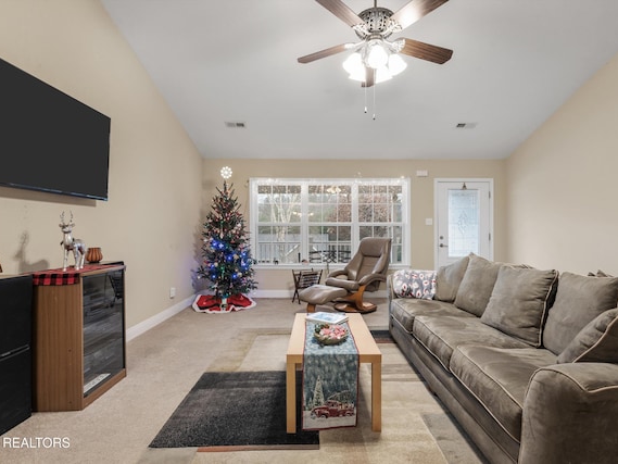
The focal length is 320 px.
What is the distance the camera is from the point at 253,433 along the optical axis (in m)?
1.77

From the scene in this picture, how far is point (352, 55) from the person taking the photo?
2.51 metres

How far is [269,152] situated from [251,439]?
4393 millimetres

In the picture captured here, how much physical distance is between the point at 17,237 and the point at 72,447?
1407 mm

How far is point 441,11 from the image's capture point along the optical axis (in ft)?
9.46

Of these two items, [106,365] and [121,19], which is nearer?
[106,365]

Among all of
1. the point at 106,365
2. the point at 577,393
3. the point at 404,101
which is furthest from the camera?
the point at 404,101

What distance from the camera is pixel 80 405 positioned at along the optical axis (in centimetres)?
206

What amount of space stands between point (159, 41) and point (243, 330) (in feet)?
10.4

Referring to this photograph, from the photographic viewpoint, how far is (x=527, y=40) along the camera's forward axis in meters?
3.18

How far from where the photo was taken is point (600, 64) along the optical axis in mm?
3474

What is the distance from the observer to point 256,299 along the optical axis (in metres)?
5.36

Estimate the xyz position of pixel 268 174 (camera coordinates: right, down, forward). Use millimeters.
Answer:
(-683, -986, 5561)

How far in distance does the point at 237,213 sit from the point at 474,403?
13.2ft

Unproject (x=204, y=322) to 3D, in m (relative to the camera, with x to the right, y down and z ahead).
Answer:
(-1.29, 1.12, 4.05)

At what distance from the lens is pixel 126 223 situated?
11.2ft

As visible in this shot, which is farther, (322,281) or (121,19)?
(322,281)

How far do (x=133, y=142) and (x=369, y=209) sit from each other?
366cm

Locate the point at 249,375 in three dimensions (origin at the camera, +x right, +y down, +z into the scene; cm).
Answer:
(-46, 110, 249)

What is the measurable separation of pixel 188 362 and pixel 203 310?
72.2 inches

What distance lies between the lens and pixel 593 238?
3.73 m

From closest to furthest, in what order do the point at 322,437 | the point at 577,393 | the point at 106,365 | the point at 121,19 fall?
1. the point at 577,393
2. the point at 322,437
3. the point at 106,365
4. the point at 121,19

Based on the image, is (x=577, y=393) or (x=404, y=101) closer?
(x=577, y=393)
